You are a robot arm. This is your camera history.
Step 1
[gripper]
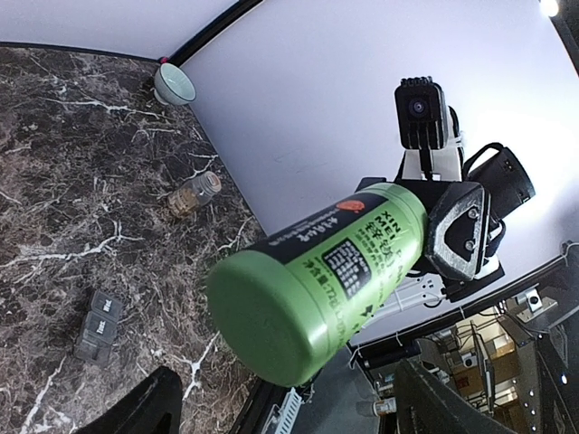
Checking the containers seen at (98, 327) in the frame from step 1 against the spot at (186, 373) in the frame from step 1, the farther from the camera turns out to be the spot at (186, 373) in the frame from step 1.
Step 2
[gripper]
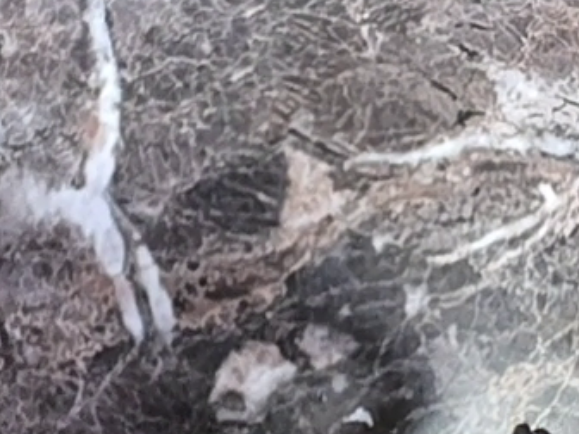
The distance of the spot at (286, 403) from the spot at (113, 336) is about 3 cm.
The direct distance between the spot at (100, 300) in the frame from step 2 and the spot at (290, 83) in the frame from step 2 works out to 5 cm.
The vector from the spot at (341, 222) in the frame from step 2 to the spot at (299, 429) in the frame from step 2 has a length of 4 cm.
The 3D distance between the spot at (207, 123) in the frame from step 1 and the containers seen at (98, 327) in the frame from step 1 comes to 65 cm.
